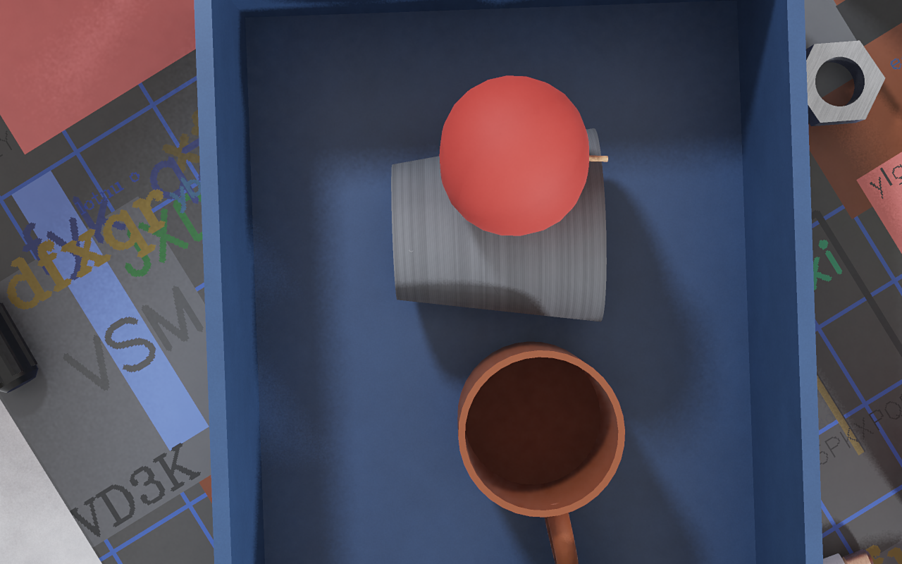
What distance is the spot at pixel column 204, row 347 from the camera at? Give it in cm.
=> 81.0 centimeters
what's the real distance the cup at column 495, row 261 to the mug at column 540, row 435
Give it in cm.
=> 11.8 centimeters
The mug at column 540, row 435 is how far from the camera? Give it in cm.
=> 80.3 centimeters
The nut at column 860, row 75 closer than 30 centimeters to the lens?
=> No
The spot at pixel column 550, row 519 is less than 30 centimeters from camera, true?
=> No
